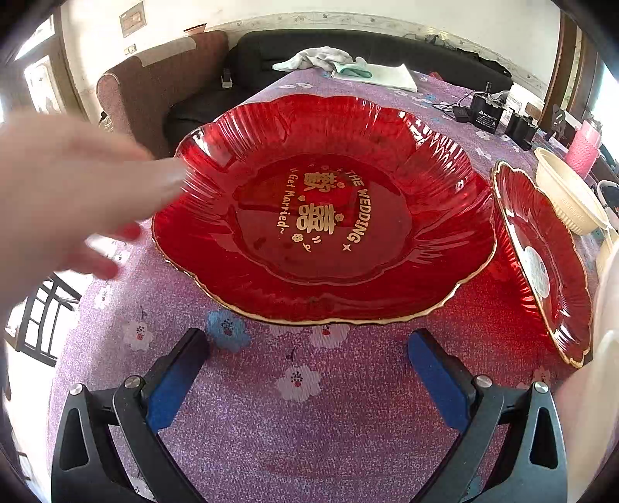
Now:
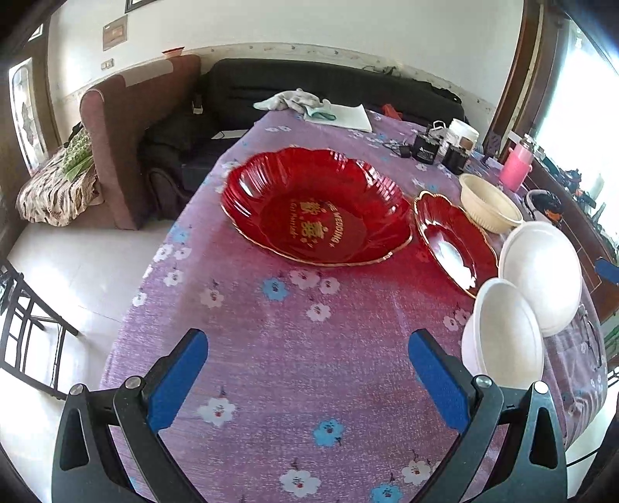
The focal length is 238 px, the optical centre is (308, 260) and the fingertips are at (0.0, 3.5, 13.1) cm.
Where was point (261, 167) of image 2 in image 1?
[244, 122]
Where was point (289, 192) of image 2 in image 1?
[286, 158]
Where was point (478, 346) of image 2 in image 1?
out of view
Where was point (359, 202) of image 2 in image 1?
[400, 173]
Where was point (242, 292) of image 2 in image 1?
[177, 331]
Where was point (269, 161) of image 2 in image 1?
[258, 113]
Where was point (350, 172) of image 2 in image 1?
[386, 126]
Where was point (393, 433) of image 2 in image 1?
out of view
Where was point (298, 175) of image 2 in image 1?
[303, 132]
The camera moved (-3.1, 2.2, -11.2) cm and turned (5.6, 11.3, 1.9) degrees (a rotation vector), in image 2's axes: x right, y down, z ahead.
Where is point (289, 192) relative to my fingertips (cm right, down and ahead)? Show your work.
Same point in image 1: (286, 158)
Lens distortion: small
Corrected for the turn = (286, 158) rotated by (-5.6, -11.3, -1.9) degrees = (236, 183)
Shift in x = 236 - 289 = -53 px
Pixels from centre = 236 - 308 = -72 px
Depth = (focal length * move right - pixels from centre * move ahead) / shift = (238 * (-3.1) - (-72) * (-11.2)) / (-53) = (-737.8 - 806.4) / (-53) = -1544.2 / (-53) = 29.1 cm
Right of the camera: about -2.4 cm
Down from the camera: about -8.6 cm
Offset = (right, down, depth) - fingertips = (-2.4, -8.6, 29.1) - (0.0, 3.5, 13.1) = (-2.4, -12.1, 16.0) cm
Between the fingers? no
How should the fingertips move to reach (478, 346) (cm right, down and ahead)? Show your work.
Same point in image 1: out of view, so can't triangulate
Estimated depth: about 14.0 cm
Right of the camera: about 13.1 cm
Down from the camera: about 6.6 cm
Offset = (right, down, depth) - fingertips = (13.1, 6.6, 14.0) - (0.0, 3.5, 13.1) = (13.1, 3.1, 0.9) cm
Between the fingers? no
